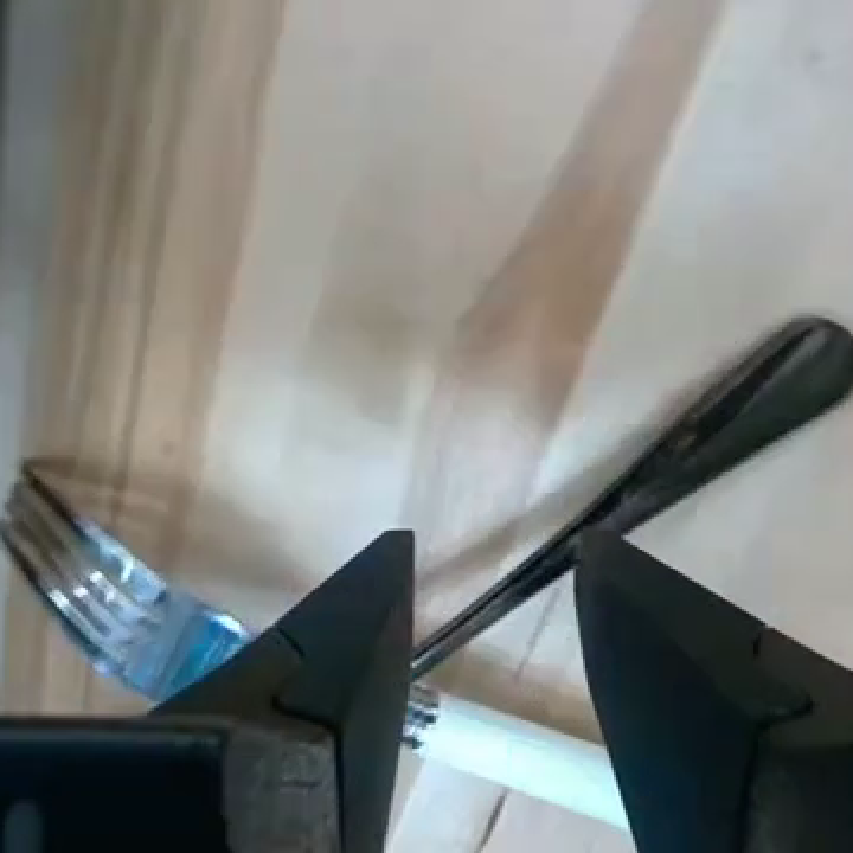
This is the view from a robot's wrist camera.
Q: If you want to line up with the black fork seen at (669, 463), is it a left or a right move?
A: right
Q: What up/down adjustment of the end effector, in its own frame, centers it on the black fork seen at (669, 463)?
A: up 0.7cm
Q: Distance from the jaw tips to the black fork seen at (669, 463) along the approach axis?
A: 2.1cm
